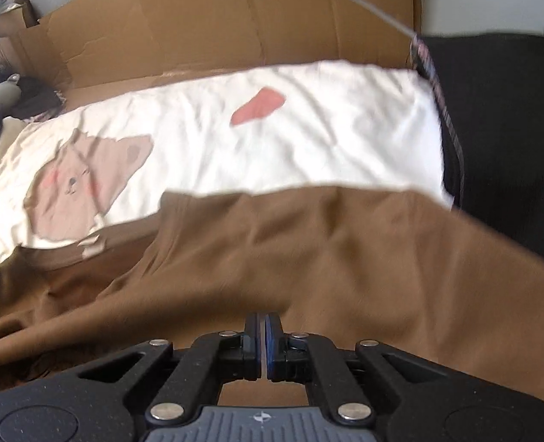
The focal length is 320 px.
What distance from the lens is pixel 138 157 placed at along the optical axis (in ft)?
1.156

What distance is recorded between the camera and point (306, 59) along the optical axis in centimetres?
42.8

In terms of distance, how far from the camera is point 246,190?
28.7cm

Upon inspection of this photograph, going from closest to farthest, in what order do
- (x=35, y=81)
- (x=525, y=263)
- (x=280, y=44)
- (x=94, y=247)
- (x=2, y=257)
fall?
(x=525, y=263)
(x=94, y=247)
(x=2, y=257)
(x=280, y=44)
(x=35, y=81)

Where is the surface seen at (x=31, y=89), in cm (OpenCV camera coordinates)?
(-57.9, -33.5, 56.9)

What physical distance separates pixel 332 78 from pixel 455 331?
1.034 ft

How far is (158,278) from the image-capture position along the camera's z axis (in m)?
0.207

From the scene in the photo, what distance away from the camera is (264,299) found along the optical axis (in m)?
0.206

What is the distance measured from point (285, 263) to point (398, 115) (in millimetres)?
207

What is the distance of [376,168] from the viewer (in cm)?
27.4

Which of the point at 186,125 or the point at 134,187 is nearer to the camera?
the point at 134,187

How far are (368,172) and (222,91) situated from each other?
0.240m

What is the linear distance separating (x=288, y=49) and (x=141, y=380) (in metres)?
0.467

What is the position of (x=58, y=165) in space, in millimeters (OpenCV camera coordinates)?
(-306, -87, 385)

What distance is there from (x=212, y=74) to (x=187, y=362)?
0.489 m

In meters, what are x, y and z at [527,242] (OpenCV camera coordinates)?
(0.156, 0.009, 0.150)

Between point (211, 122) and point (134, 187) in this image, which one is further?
point (211, 122)

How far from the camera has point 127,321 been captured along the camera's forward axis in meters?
0.187

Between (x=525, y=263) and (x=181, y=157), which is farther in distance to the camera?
(x=181, y=157)

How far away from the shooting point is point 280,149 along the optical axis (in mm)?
312

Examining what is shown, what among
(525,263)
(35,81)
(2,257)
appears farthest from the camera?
(35,81)

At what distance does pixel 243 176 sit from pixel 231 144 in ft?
0.172

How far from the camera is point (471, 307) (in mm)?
152
